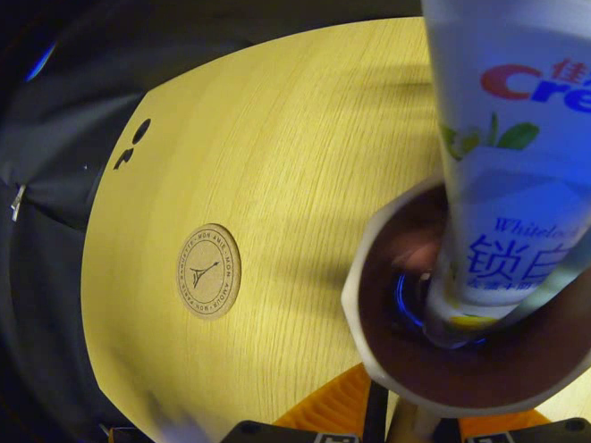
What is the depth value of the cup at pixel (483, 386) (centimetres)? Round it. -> 6
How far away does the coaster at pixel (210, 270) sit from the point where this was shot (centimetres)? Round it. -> 26
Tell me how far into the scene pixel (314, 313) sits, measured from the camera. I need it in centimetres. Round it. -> 19
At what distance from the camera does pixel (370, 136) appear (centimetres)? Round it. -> 21
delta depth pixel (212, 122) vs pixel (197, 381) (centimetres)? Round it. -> 8
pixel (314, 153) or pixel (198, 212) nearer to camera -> pixel (314, 153)
